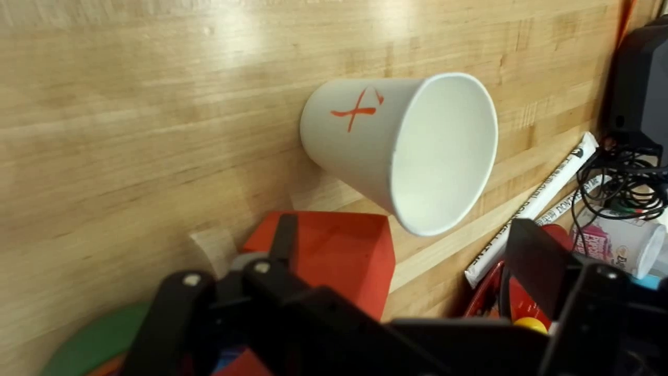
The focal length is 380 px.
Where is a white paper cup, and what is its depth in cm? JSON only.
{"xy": [400, 133], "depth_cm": 15.5}
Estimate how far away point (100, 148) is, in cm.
17.2
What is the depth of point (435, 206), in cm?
20.4
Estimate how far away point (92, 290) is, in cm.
18.8
